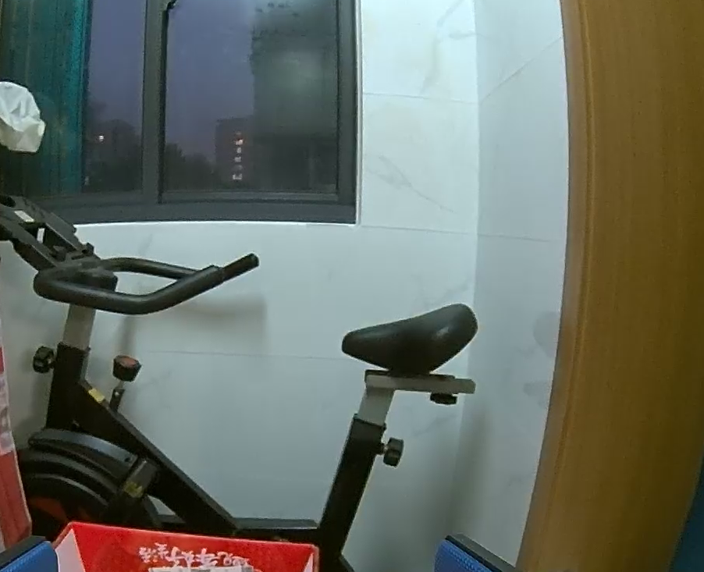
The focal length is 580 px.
In this picture, how far from the camera is the surface at x=375, y=150? (Unit: inches) Just the number. 50.3
In this picture, how far from the camera is the surface at x=30, y=60? (Unit: inches) Just the number. 56.0
In this picture, how far from the camera is the surface at x=531, y=132? (Unit: inches) Just the number. 36.6
In this picture, how far from the camera is the surface at x=684, y=186? (Unit: inches) Just the number. 27.0
In this picture, how far from the camera is the surface at x=95, y=511? (Unit: inches) Just the number. 39.6
In this picture, how far from the camera is the surface at x=38, y=111? (Unit: inches) Just the number. 51.1
